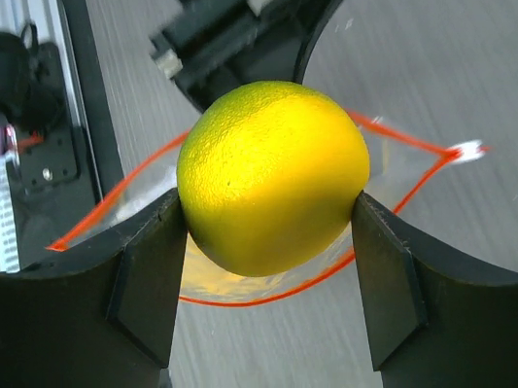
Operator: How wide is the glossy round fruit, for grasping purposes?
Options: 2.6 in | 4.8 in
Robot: 2.6 in
